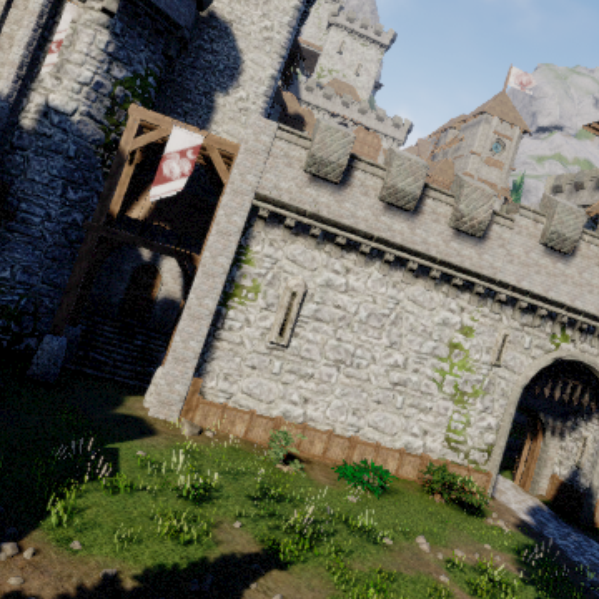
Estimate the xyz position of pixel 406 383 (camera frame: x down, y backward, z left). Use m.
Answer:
(3.15, -20.78, -4.19)

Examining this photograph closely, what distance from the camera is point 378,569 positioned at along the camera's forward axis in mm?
13498

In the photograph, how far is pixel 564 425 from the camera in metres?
25.3

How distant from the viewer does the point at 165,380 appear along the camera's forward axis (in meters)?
18.5

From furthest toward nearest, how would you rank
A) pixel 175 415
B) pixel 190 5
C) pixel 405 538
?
1. pixel 190 5
2. pixel 175 415
3. pixel 405 538

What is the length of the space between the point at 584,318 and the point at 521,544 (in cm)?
921

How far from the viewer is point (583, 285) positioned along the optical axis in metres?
21.4

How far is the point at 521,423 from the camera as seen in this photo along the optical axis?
106ft

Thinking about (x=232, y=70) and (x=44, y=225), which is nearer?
(x=44, y=225)

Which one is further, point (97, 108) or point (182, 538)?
point (97, 108)

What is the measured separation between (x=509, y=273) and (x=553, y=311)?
2.67 m

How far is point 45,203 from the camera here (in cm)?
1969

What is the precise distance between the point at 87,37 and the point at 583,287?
71.0ft

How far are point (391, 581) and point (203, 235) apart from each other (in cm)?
1544

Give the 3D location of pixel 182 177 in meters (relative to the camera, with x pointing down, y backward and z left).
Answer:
(-4.37, -18.65, 4.09)

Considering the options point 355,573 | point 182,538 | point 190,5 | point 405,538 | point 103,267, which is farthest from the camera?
point 103,267

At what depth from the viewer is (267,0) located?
24001 millimetres

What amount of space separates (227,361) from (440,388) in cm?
835

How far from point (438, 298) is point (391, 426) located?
5.22m

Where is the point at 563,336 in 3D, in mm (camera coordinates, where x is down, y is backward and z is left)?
(1503, -21956, -11067)

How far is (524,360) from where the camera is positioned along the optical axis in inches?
854

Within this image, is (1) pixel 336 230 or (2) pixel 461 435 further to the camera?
(2) pixel 461 435

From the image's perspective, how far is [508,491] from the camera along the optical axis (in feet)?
79.3
